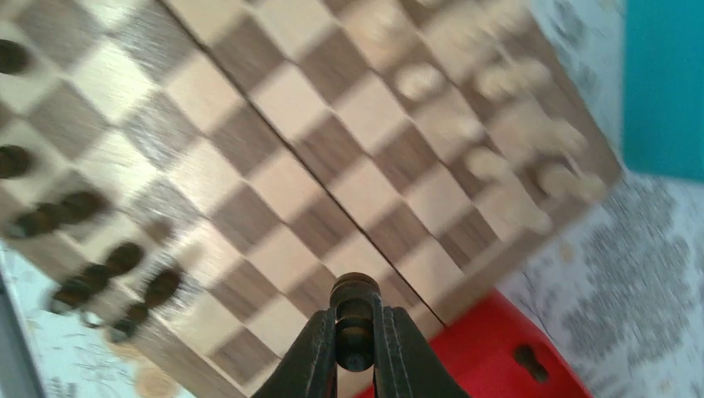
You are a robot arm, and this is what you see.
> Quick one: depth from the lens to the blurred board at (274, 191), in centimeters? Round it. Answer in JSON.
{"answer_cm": 19}
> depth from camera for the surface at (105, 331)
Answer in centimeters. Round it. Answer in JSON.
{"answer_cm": 22}
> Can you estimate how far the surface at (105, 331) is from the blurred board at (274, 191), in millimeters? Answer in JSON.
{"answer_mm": 149}
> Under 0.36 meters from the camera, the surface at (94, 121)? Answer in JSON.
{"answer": true}
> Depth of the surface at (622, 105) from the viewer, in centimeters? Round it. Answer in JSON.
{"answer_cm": 23}
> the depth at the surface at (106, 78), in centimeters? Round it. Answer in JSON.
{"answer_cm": 17}
